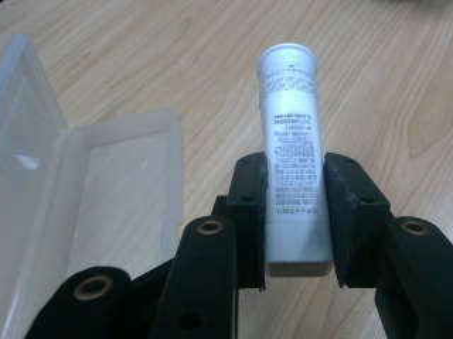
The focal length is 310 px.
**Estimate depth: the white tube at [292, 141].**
about 4.1 inches

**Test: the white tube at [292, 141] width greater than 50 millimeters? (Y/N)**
N

